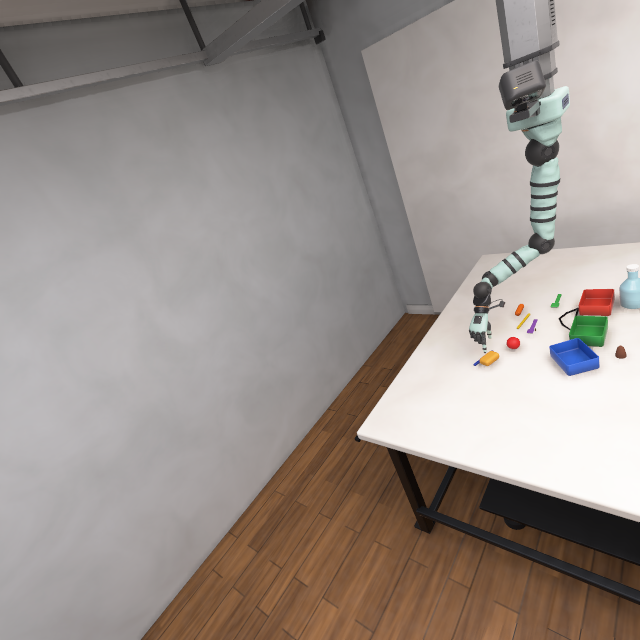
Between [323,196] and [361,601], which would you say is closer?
[361,601]

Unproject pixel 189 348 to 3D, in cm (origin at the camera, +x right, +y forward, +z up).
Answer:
(-74.0, 220.5, -16.2)

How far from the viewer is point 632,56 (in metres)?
1.961

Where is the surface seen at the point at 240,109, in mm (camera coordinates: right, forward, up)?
(-491, 2405, 1301)

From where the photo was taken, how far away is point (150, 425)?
80.91 inches

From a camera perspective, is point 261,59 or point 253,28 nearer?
point 253,28

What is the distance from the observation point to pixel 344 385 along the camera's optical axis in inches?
127.83

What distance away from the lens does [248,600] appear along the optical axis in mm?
2018

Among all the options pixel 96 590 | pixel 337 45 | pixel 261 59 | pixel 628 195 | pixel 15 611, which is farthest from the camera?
pixel 337 45

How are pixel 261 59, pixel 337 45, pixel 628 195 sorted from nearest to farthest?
pixel 628 195, pixel 261 59, pixel 337 45

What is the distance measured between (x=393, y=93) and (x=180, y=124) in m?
1.510

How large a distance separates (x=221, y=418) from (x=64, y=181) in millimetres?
1478

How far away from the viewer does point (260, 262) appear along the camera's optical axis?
2.557m

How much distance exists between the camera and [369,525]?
212.2 cm

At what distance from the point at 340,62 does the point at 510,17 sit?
190.8 centimetres

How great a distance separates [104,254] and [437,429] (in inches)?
67.22

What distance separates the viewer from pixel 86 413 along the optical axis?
1.830 m

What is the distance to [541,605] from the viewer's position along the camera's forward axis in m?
1.560

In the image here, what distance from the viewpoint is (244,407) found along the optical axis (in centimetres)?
250.0

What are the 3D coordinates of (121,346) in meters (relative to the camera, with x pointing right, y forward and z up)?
(-0.987, 1.935, -0.132)

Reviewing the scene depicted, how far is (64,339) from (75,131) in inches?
37.07

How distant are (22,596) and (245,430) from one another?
49.27 inches

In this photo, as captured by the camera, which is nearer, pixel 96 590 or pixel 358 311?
pixel 96 590
